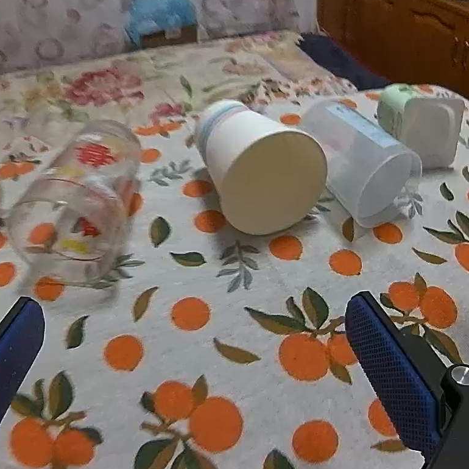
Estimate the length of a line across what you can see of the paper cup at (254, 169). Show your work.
True span ≈ 6.6 cm
Edge pixels: (229, 224), (277, 122)
Apparent span = √((277 − 229)² + (224 − 122)²) = 113 px
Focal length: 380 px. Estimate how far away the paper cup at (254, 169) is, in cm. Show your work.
Distance from the camera = focal length × true span / apparent span = 380 × 6.6 / 113 = 22.2 cm
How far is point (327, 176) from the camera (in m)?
0.234
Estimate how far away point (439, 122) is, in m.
0.250
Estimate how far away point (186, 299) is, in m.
0.204
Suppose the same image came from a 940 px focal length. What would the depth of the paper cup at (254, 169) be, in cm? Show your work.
Distance from the camera = focal length × true span / apparent span = 940 × 6.6 / 113 = 54.9 cm
